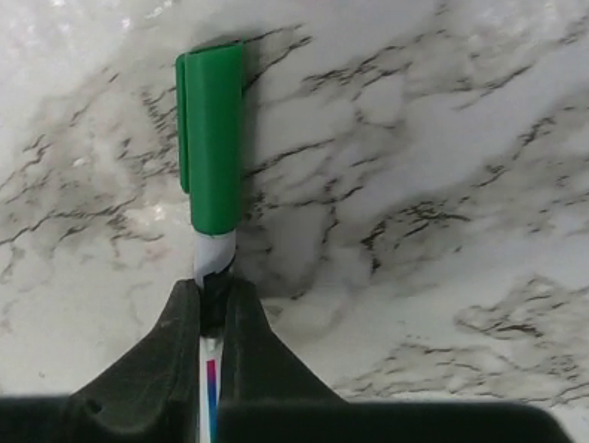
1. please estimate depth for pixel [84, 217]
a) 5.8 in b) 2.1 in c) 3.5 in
a
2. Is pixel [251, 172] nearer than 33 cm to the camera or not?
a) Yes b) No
a
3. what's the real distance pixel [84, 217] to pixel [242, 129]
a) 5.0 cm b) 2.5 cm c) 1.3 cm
a
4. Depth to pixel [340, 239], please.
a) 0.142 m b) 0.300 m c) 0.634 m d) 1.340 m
a
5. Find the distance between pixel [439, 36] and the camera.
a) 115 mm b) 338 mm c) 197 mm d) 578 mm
a
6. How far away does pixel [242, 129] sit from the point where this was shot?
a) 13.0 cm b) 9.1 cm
a
